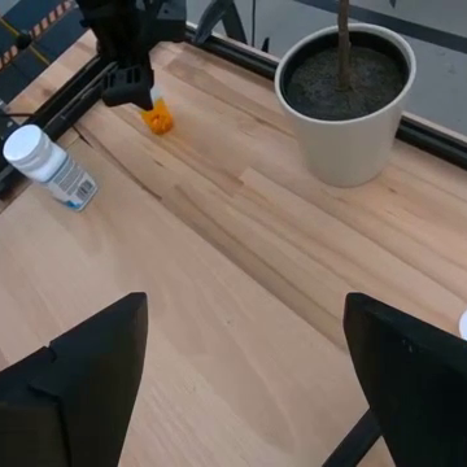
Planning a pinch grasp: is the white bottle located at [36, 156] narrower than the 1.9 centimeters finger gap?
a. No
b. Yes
a.
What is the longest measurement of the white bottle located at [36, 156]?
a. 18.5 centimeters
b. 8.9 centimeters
b.
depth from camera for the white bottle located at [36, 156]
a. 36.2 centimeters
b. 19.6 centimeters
a.
